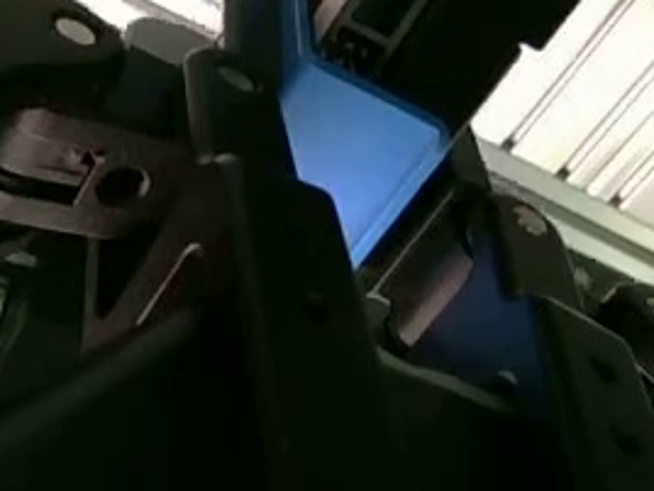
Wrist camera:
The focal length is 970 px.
Operator: Estimate depth: the surface at 374,167.
Robot: 0.137 m
Operator: how far away is the surface at 530,147 from the camera in this shot
Robot: 0.551 m
Operator: depth of the surface at 147,377
Robot: 0.079 m
Operator: how far is the surface at 281,18 from the surface at 530,147 in real life
Robot: 0.426 m
Operator: How far does the surface at 374,167 sit from the surface at 650,106?
Robot: 0.443 m
Operator: Estimate depth: the surface at 25,311.
Robot: 1.278 m
Operator: What's the length of the vector from the surface at 25,311 to the surface at 318,306?
Robot: 1.260 m
